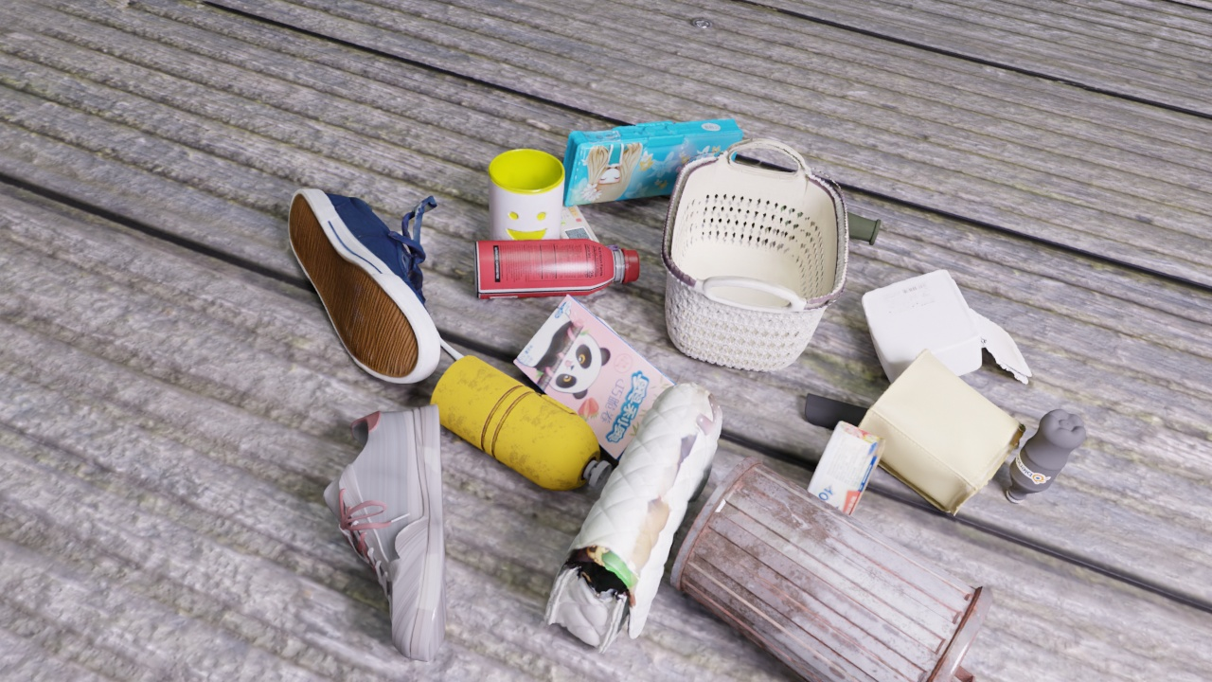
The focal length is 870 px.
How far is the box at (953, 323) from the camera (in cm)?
89.9
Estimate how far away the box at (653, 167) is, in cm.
105.2
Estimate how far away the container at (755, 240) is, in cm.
91.0
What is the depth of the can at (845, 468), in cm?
75.3
